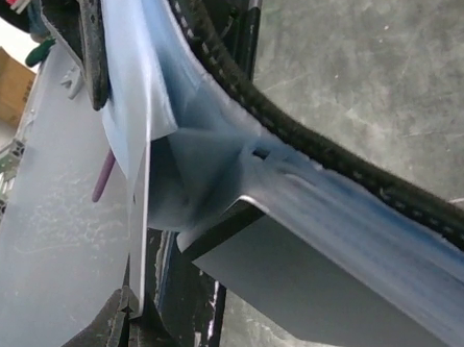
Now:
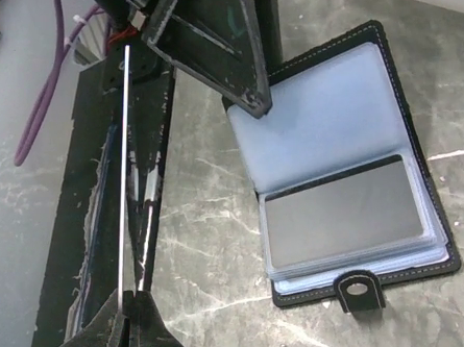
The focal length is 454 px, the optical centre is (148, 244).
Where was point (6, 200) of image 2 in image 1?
[86, 236]
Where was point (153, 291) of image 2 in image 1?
[222, 331]
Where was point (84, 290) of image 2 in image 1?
hidden
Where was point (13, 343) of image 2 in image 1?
out of view
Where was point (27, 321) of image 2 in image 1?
out of view
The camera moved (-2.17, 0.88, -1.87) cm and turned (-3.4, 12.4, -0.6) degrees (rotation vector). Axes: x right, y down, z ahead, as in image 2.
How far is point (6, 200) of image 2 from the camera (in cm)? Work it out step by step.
Same point in image 1: (86, 236)
Lens distortion: small
Without the rotation = (86, 236) rotated by (3.4, -12.4, 0.6) degrees = (-19, 206)
Shift in x = -19 - 6 = -25 px
Pixels from centre = -19 - 148 = -167 px
Depth = (focal length * move right - pixels from centre * move ahead) / shift = (454 * (-2.17) - (-167) * (-1.87)) / (-25) = (-985.18 - 312.29) / (-25) = -1297.47 / (-25) = 51.9 cm
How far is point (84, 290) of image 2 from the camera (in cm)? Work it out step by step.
Same point in image 1: hidden, so can't triangulate
Estimated depth ~ 39.4 cm
